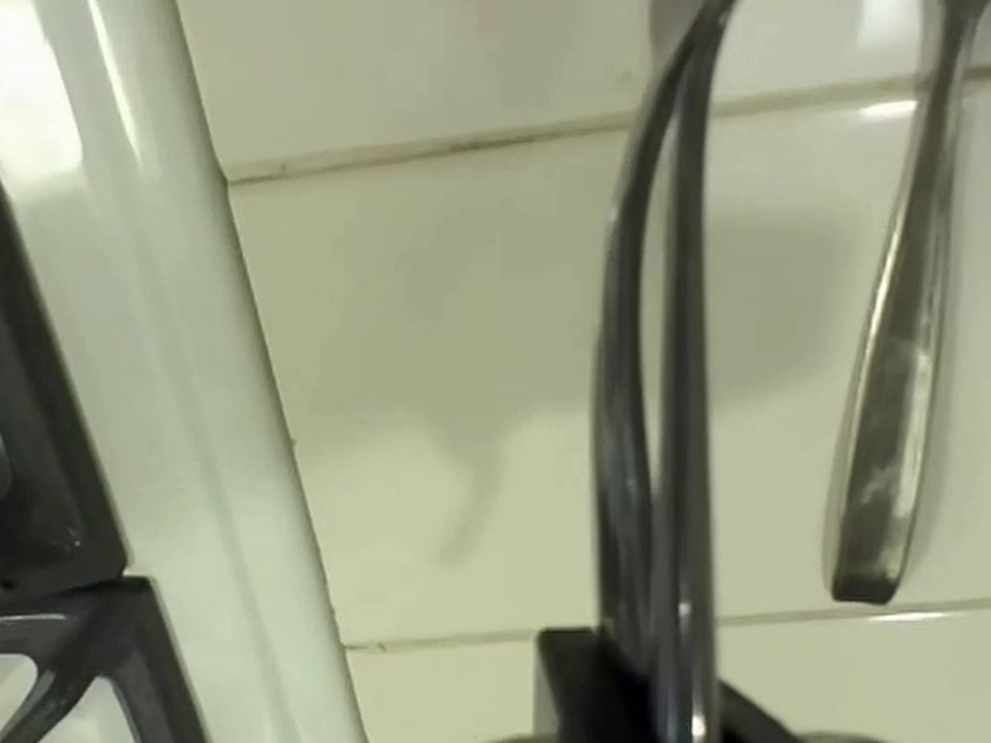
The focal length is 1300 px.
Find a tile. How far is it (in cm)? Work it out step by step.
Pixel: (413, 27)
Edge pixels: (191, 43), (644, 34)
Span in the image = √((644 - 191)² + (43 - 34)²) = 453 px
Real span ≈ 7.9 cm
Distance from the camera = focal length · real span / span in the image = 1300 · 7.9 / 453 = 22.7 cm
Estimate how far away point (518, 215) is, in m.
0.24
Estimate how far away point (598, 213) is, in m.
0.24
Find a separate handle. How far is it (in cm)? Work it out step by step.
Pixel: (887, 435)
Edge pixels: (860, 601), (951, 11)
Span in the image = √((951 - 860)² + (601 - 11)²) = 597 px
Real span ≈ 11.8 cm
Distance from the camera = focal length · real span / span in the image = 1300 · 11.8 / 597 = 25.7 cm
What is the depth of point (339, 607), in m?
0.30
